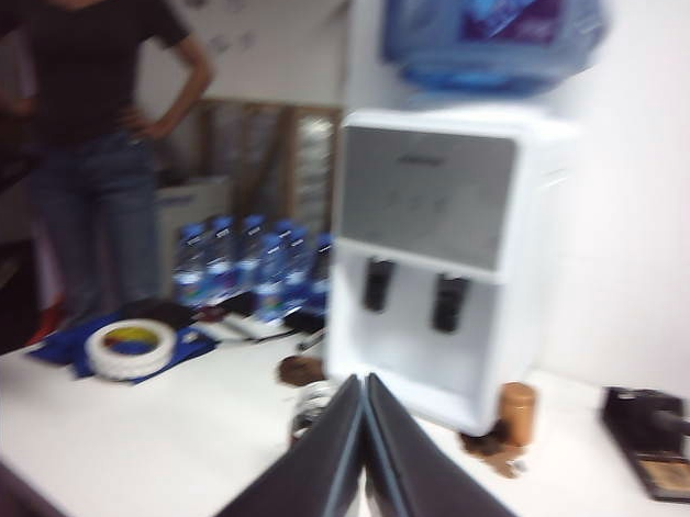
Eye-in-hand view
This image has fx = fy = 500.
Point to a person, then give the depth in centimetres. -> x=96, y=137, 144.4 centimetres
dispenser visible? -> Yes.
